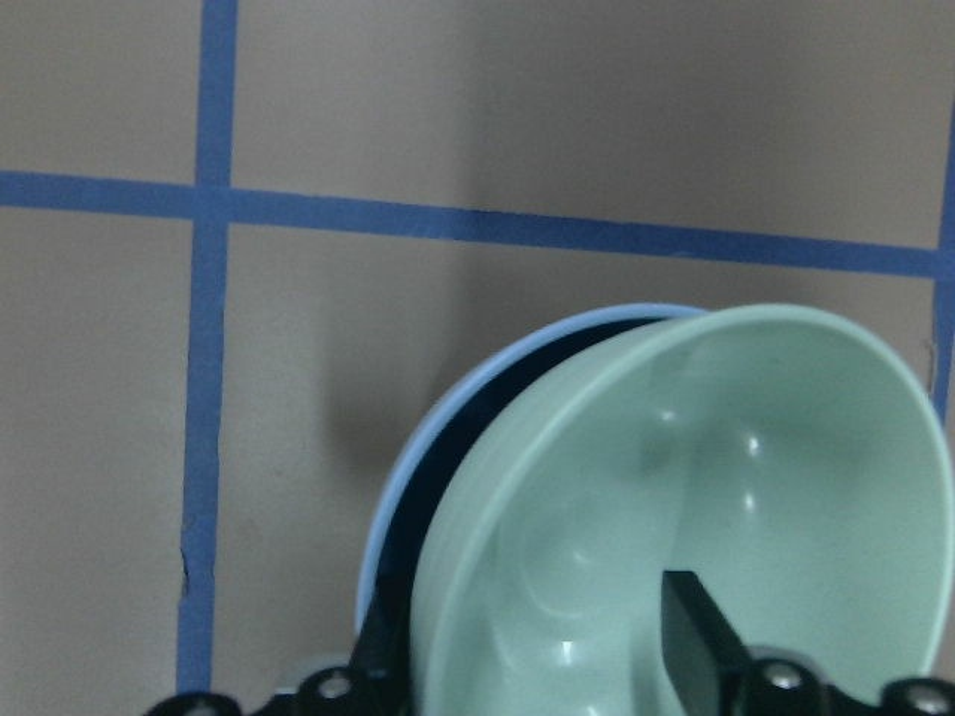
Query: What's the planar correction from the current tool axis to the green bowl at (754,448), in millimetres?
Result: 59 right, 32 up
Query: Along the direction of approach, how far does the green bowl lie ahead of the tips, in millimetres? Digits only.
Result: 26
